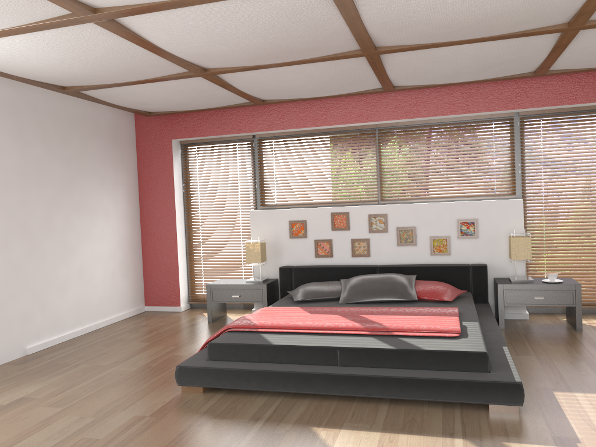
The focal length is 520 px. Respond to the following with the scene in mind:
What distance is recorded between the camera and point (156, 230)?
6373mm

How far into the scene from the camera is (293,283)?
5614mm

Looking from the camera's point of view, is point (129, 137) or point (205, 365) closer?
point (205, 365)

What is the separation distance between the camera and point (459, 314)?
4137 millimetres

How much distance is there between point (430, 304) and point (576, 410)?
1.70m

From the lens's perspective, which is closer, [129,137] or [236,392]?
[236,392]

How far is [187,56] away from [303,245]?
262cm

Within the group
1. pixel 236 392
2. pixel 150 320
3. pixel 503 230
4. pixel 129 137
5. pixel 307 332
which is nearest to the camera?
pixel 236 392

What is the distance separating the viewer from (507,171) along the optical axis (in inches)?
212

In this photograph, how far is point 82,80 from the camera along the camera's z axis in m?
4.26

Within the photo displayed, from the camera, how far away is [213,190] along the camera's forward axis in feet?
20.7

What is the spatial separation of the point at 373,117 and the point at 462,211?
1.37 metres

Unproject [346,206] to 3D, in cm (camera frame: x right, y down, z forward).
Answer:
(56, -20, 592)

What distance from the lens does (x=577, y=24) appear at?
345 cm

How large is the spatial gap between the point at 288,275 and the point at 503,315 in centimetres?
219

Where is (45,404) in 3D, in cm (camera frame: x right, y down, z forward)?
(-167, 119, 340)

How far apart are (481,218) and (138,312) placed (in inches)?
162

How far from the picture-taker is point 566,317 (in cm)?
500

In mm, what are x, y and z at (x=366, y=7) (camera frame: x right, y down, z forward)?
(400, -1254, 2993)

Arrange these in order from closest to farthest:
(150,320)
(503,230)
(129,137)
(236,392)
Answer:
(236,392) < (503,230) < (150,320) < (129,137)

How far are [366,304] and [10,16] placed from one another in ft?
11.3

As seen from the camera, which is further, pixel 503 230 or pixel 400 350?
pixel 503 230

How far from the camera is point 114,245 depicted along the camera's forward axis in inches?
233
